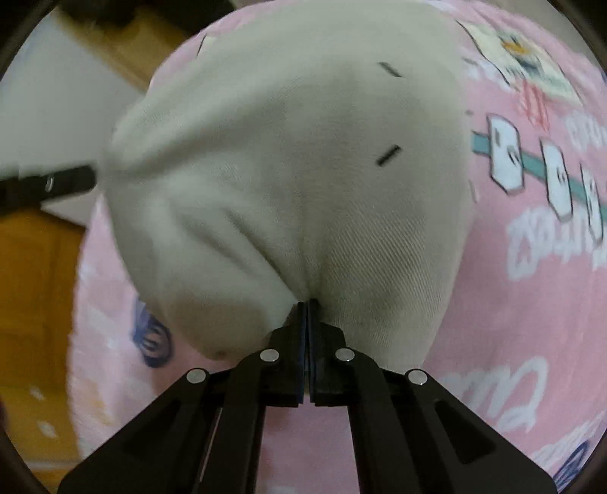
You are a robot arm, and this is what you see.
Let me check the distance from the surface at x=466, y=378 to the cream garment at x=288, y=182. 175 mm
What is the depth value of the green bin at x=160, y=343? I can't answer that: there isn't a green bin in the photo.
